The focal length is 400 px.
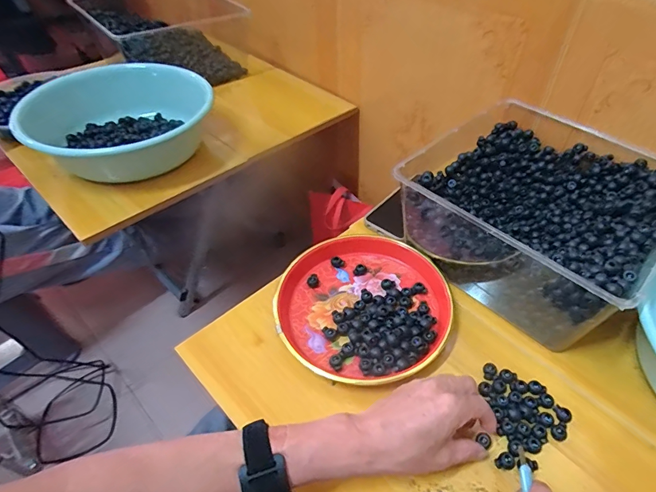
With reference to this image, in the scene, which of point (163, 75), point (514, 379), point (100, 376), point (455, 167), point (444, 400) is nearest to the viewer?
point (444, 400)

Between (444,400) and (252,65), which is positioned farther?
(252,65)

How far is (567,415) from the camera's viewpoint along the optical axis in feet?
1.344

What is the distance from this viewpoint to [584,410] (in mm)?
409

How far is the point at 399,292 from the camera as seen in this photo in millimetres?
524

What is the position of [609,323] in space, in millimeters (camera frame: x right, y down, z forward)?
(372, 102, 494)

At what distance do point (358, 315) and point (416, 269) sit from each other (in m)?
0.112

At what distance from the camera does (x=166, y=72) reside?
0.728 metres

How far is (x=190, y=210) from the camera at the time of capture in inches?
39.36

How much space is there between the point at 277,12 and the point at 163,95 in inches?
13.28

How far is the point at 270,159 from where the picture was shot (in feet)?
3.332

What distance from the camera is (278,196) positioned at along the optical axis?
1091 mm

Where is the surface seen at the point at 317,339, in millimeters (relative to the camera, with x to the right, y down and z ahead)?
(-11, 115, 495)

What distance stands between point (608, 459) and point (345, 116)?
2.362 ft

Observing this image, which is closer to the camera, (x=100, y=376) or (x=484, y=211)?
(x=484, y=211)

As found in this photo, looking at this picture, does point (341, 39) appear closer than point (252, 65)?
Yes

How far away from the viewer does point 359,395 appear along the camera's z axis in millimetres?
440

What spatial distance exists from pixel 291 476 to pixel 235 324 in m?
0.214

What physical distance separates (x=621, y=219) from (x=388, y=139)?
49.8 cm

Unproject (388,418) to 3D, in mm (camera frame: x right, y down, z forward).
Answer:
(56, 156, 359)

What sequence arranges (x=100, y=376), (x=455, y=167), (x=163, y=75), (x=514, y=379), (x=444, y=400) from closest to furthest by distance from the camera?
1. (x=444, y=400)
2. (x=514, y=379)
3. (x=455, y=167)
4. (x=163, y=75)
5. (x=100, y=376)

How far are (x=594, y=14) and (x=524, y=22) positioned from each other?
0.298ft

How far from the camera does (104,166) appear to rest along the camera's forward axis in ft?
2.583
